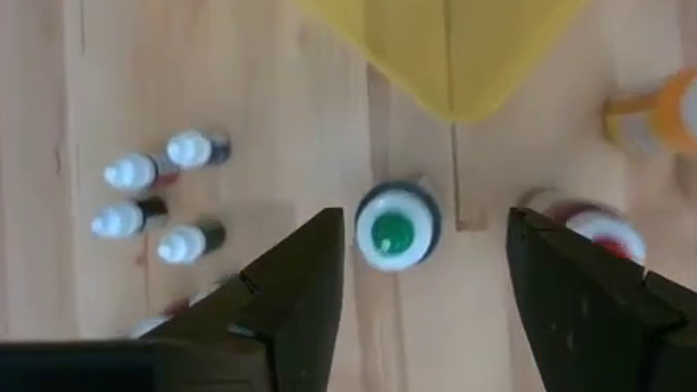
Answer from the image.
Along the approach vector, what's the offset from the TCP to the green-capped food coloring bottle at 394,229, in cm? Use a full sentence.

The approach depth from the fingertips to the green-capped food coloring bottle at 394,229 is about 6.2 centimetres.

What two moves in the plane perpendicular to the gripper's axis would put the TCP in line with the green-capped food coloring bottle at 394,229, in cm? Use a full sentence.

The in-plane displacement from the gripper axis to the green-capped food coloring bottle at 394,229 amounts to 0.8 centimetres to the left and 3.4 centimetres down.

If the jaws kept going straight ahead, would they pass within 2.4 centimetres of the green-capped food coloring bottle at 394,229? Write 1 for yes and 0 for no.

0

